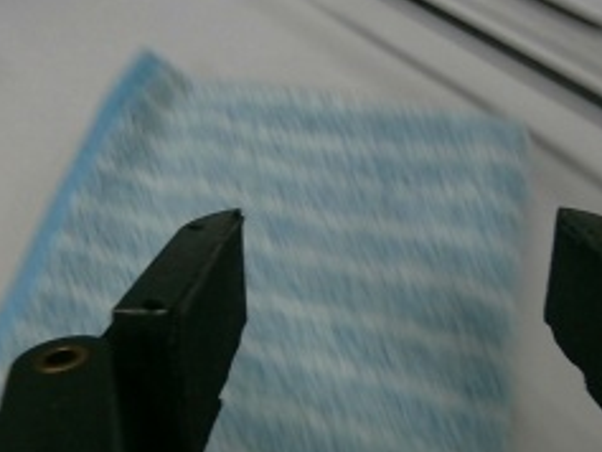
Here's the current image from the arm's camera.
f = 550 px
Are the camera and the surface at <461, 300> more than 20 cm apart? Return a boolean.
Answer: False
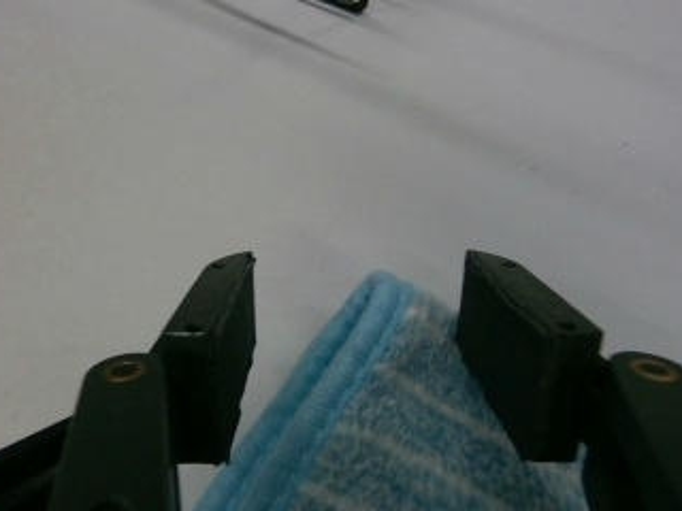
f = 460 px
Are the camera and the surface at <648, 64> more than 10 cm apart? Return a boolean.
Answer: True
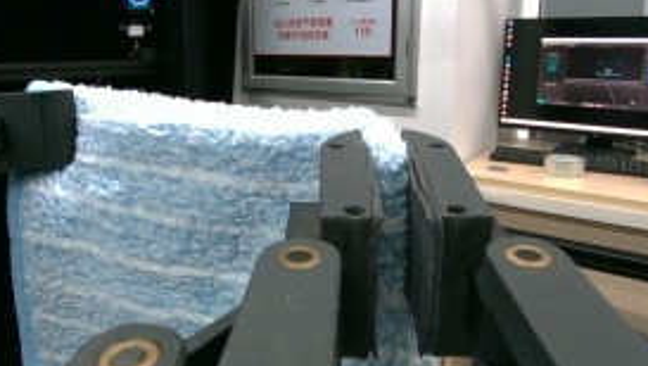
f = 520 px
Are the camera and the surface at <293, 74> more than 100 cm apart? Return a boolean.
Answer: True
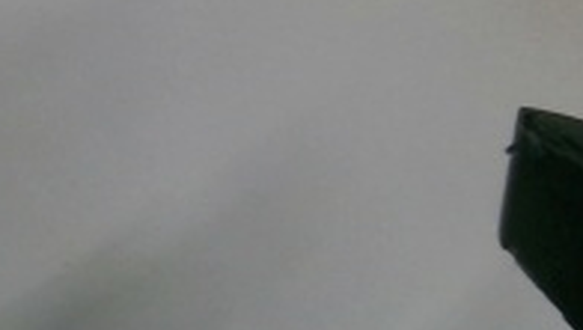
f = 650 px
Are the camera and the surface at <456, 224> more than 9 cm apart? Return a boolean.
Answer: True
